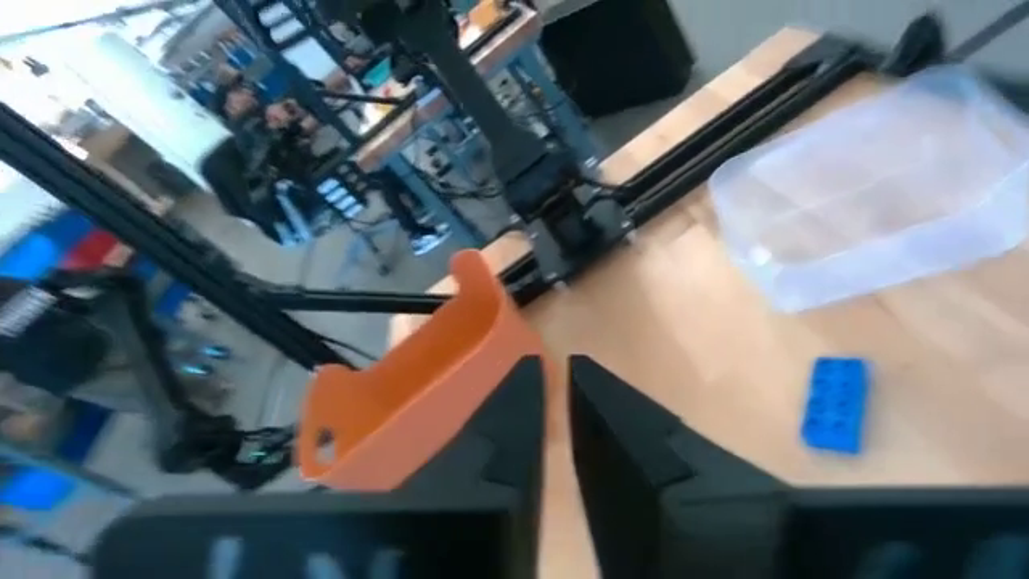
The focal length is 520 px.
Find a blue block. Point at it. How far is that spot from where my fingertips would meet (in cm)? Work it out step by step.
Where the fingertips would meet: pixel (562, 376), depth ≈ 10.9 cm
Blue block: pixel (833, 415), depth ≈ 34.4 cm
Forward = object depth - fingertip depth = 34.4 - 10.9 = 23.5 cm
Right of the fingertips ≈ 20.4 cm
Down from the fingertips ≈ 6.7 cm
Total distance = √(forward² + right² + down²) = √(23.5² + 20.4² + 6.7²) = 31.8 cm
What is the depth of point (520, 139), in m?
0.58
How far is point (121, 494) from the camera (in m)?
2.78
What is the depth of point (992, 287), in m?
0.35
